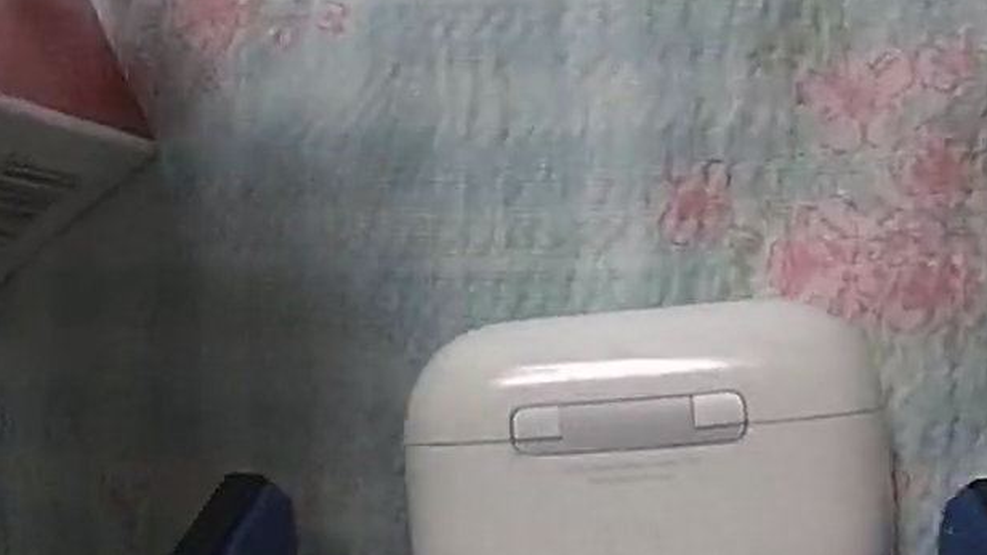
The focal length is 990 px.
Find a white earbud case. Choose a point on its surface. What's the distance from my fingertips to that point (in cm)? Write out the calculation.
Where the fingertips would meet: pixel (615, 504), depth ≈ 12.9 cm
White earbud case: pixel (651, 486), depth ≈ 10.8 cm
Forward = object depth − fingertip depth = 10.8 − 12.9 = -2.1 cm
Right of the fingertips ≈ 0.4 cm
Down from the fingertips ≈ -0.8 cm
Total distance = √(forward² + right² + down²) = √((-2.1)² + 0.4² + (-0.8)²) = 2.3 cm
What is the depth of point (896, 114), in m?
0.126
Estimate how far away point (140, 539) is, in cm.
12.8
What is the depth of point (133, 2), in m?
0.136
